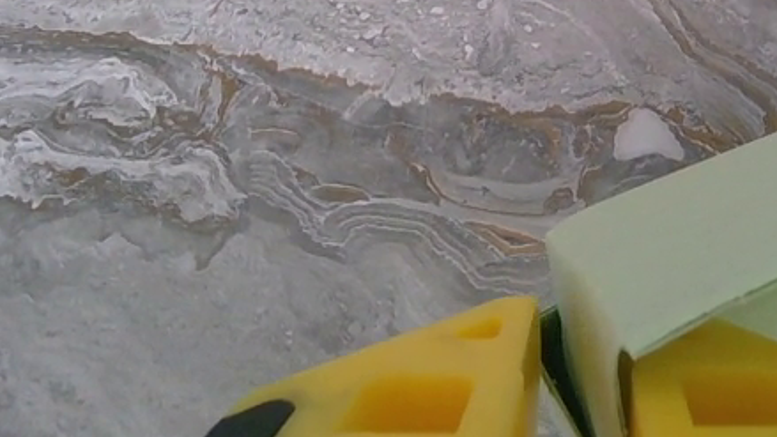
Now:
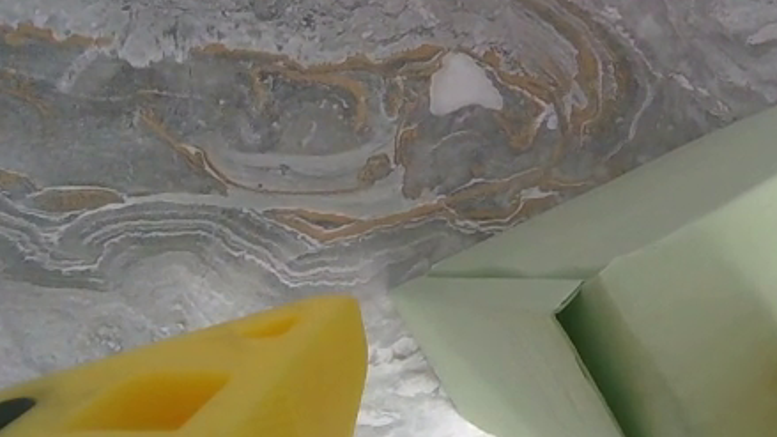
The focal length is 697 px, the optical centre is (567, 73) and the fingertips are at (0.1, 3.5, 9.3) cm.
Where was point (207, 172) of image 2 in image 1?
[428, 186]
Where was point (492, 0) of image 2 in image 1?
[680, 66]
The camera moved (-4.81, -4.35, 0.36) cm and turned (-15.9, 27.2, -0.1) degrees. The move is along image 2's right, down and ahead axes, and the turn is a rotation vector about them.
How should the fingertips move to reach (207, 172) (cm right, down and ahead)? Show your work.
Same point in image 1: (428, 186)
Lens distortion: small
With the camera's turn undone = (428, 186) rotated by (15.9, -27.2, 0.1) degrees = (14, -10)
Shift in x = 14 - 207 = -193 px
Pixels from centre = 14 - 567 = -553 px
Depth = (focal length * move right - pixels from centre * move ahead) / shift = (697 * (-4.81) - (-553) * 0.36) / (-193) = (-3352.57 - (-199.08)) / (-193) = -3153.49 / (-193) = 16.3 cm
Right of the camera = (x - centre x) * depth / focal length = (207 - 567) * 16.3 / 697 = -8.4 cm
Down from the camera = (y - centre y) * depth / focal length = (172 - 73) * 16.3 / 697 = 2.3 cm
Offset = (right, down, depth) - fingertips = (-8.4, 2.3, 16.3) - (0.1, 3.5, 9.3) = (-8.5, -1.2, 7.0) cm
Between the fingers? no
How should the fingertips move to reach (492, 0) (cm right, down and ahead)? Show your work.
Same point in image 1: (680, 66)
Lens distortion: small
With the camera's turn undone = (680, 66) rotated by (15.9, -27.2, 0.1) degrees = (336, -141)
Shift in x = 336 - 492 = -156 px
Pixels from centre = 336 - 567 = -231 px
Depth = (focal length * move right - pixels from centre * move ahead) / shift = (697 * (-4.81) - (-231) * 0.36) / (-156) = (-3352.57 - (-83.16)) / (-156) = -3269.41 / (-156) = 21.0 cm
Right of the camera = (x - centre x) * depth / focal length = (492 - 567) * 21.0 / 697 = -2.3 cm
Down from the camera = (y - centre y) * depth / focal length = (0 - 73) * 21.0 / 697 = -2.2 cm
Offset = (right, down, depth) - fingertips = (-2.3, -2.2, 21.0) - (0.1, 3.5, 9.3) = (-2.4, -5.7, 11.7) cm
Between the fingers? no
